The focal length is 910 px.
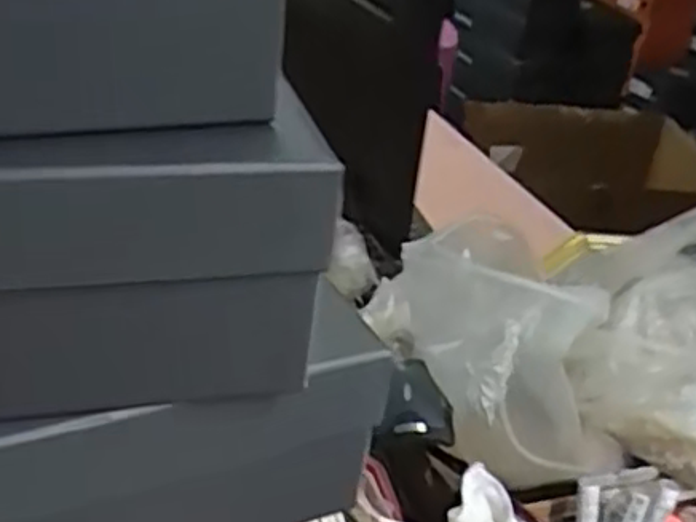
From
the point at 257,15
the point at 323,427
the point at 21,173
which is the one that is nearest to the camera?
the point at 21,173

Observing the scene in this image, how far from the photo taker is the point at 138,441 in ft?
1.084

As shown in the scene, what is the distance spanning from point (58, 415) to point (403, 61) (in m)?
0.691

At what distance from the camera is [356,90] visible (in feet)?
3.094

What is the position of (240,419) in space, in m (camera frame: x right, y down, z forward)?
(-0.041, 0.060, 0.343)

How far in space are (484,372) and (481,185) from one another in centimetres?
47.1

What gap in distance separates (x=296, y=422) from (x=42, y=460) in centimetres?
9.8

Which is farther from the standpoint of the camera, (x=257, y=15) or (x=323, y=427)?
(x=323, y=427)

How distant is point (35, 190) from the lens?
26.5 centimetres

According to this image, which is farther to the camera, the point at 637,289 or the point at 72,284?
the point at 637,289

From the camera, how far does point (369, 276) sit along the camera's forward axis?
104.1cm

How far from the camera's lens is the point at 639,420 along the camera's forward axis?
28.06 inches

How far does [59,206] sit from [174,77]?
2.58 inches

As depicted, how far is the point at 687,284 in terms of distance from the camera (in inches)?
28.34

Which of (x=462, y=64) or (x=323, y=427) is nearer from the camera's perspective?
(x=323, y=427)

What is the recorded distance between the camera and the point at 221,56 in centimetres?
30.8

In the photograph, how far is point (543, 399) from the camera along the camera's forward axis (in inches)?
27.13

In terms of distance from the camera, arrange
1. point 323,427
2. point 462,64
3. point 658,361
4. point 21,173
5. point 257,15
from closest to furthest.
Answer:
point 21,173 < point 257,15 < point 323,427 < point 658,361 < point 462,64

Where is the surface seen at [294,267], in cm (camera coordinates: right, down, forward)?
(-1.8, 0.2, 30.7)

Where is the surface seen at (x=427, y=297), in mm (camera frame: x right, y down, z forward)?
(59, 27, 677)

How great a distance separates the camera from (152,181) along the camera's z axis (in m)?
0.275

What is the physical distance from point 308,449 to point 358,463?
3.6 cm

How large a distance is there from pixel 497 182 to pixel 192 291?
86.7 centimetres
